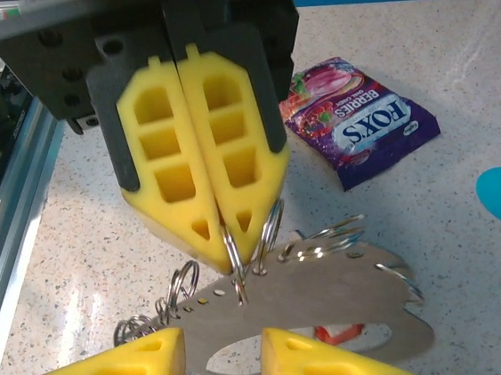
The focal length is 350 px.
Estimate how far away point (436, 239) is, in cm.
30.5
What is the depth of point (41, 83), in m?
0.118
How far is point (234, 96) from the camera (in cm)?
10.6
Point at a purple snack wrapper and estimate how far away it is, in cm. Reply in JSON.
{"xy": [361, 124], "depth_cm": 34.4}
